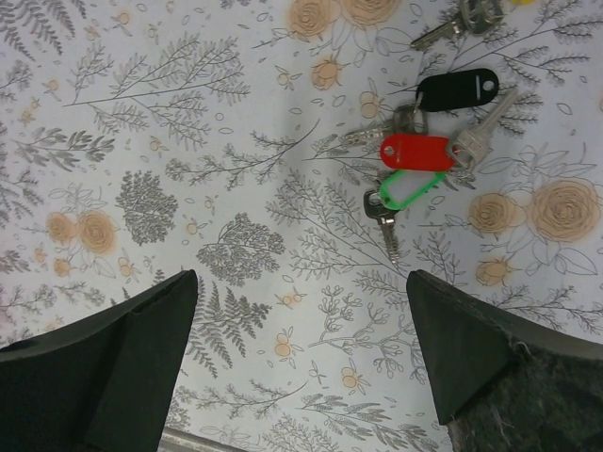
- approach-axis distance from the fingertips to the silver key at (467, 146): 10.6 cm
- the red key at (405, 151) forward offset from the jaw tips along the gripper's pointing direction: 10.8 cm
- forward reach from the gripper tips to the black tag at (467, 88): 12.8 cm
- L/R offset from the fingertips to the red key at (405, 151): 6.4 cm to the right
- L/R of the black tag at (467, 88) w.r.t. gripper: Right
- gripper lateral delta to the silver key at (467, 146): 10.2 cm to the right
